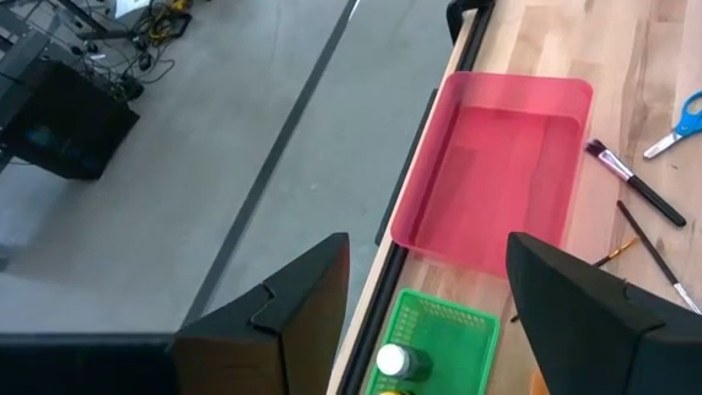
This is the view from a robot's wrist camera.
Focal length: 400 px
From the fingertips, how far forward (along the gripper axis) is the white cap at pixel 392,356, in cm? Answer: Ignoring sideways offset, the white cap at pixel 392,356 is ahead of the fingertips along the tool axis by 20 cm.
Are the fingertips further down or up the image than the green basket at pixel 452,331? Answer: In the image, the fingertips appear further up.
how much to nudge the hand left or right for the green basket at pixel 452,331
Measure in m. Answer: To be in line with the green basket at pixel 452,331, the fingertips should slide 0.06 m right.
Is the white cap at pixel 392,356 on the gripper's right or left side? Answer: To bring the tool in line with the white cap at pixel 392,356, nudge it left.
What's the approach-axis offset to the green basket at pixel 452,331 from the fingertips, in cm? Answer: The approach-axis offset between the TCP and the green basket at pixel 452,331 is 27 cm.
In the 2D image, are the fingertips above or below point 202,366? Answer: The fingertips appear above point 202,366 in the 2D image.
